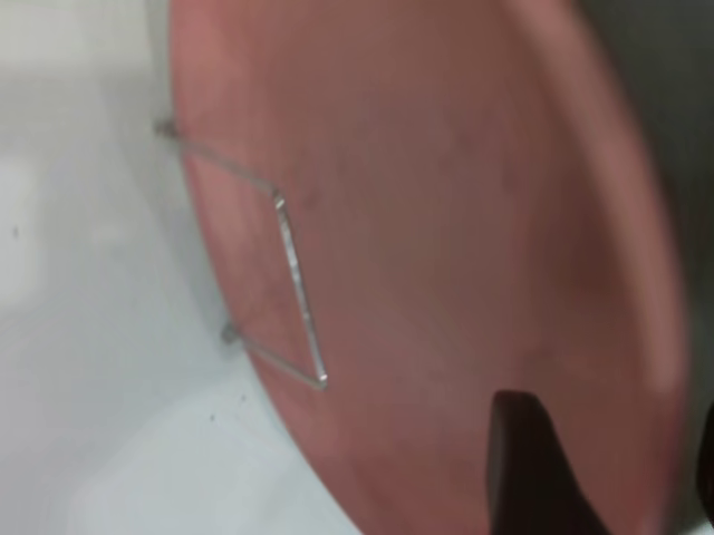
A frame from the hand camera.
Give me the depth of the spot at column 244, row 318.
0.283 m
camera to the spot at column 513, row 444 distance pls
0.101 m
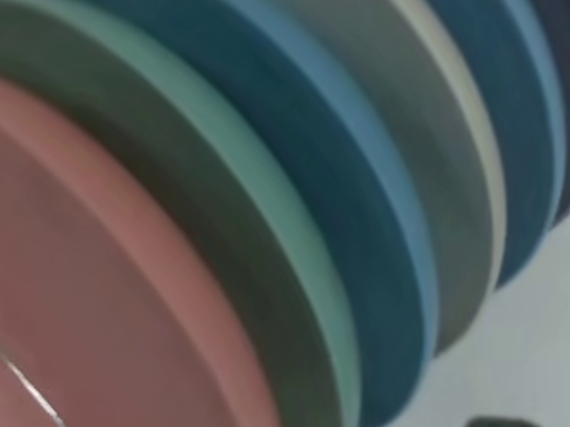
Give me the depth of the plate located at column 48, row 323.
0.367 m
camera to the spot at column 456, row 161 distance pls
0.331 m
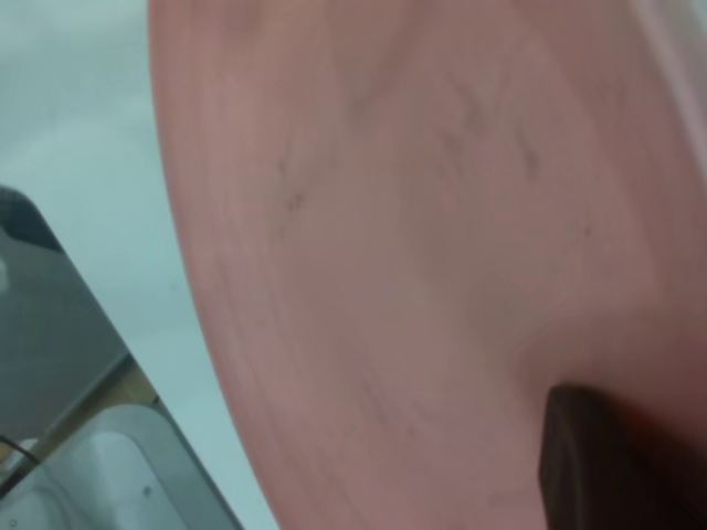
Give me the depth of the spot at column 34, row 416.
1.164 m
camera to the spot at column 65, row 159 distance pls
0.359 m
